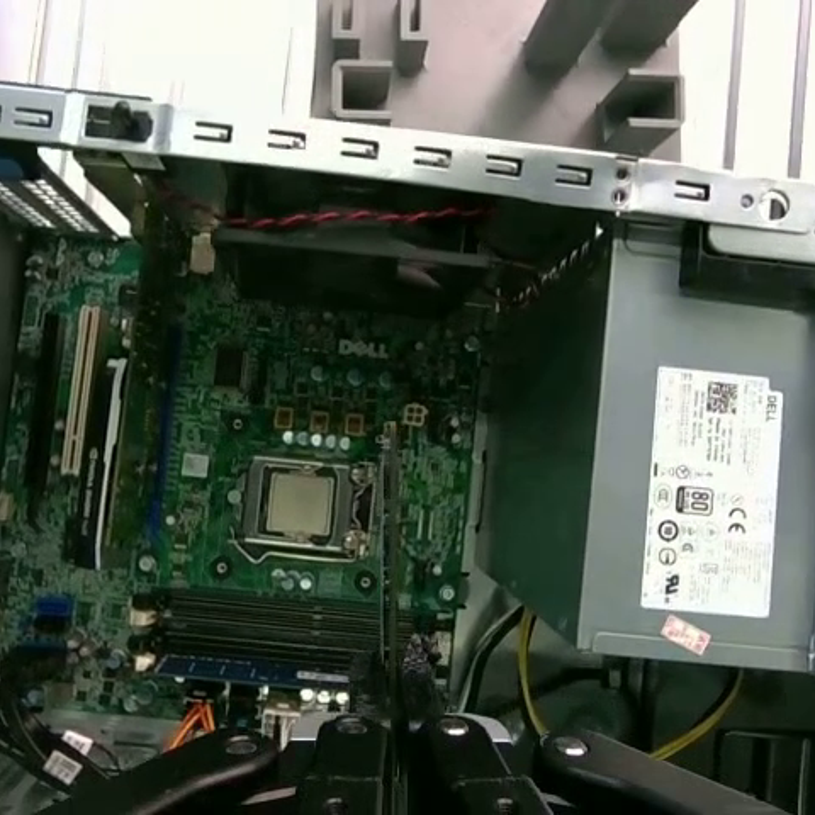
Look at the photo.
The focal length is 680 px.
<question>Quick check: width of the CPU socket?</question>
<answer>66 mm</answer>
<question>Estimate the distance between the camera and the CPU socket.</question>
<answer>347 mm</answer>
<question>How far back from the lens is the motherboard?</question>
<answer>350 mm</answer>
